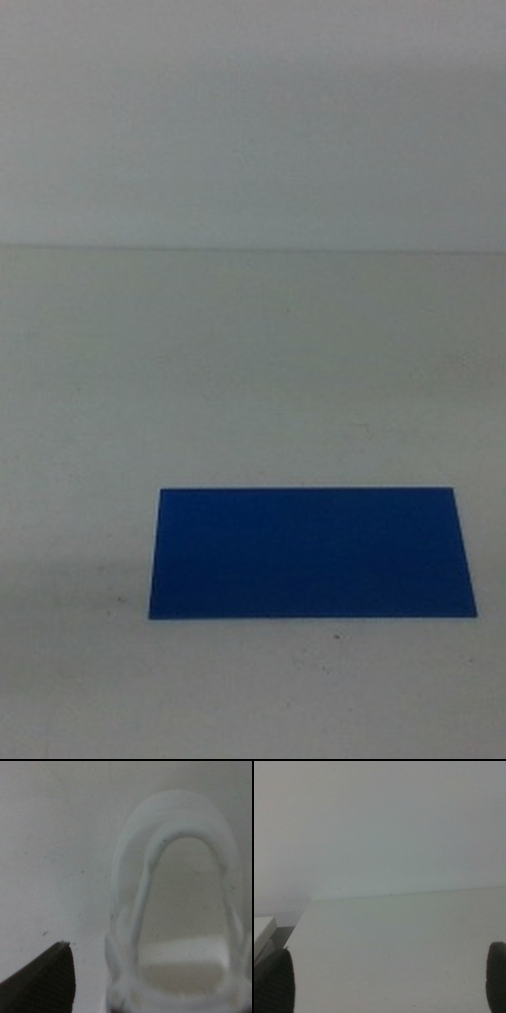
[request] tool tip to the shoe seen at (177, 902), in tool frame
[reply] Should be 2 mm right, 14 mm up and 31 mm forward.
